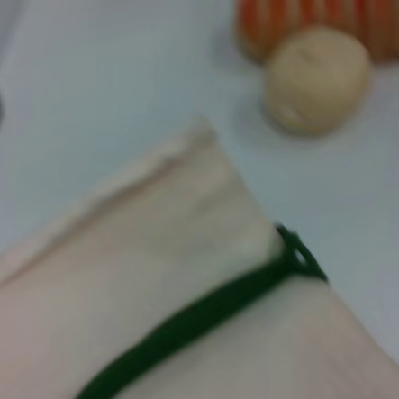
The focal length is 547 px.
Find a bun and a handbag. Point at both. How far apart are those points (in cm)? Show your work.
Bun: pixel (317, 79), depth: about 30.8 cm
Handbag: pixel (155, 271), depth: about 29.1 cm
Difference in the image plane: about 13.9 cm
Depth difference = 30.8 - 29.1 = 1.7 cm
Total distance = sqrt(difference in the image plane^2 + depth difference^2) = sqrt(13.9^2 + 1.7^2) = 14.0 cm
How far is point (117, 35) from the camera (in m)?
0.44
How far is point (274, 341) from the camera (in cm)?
25.5
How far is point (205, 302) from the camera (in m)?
0.27
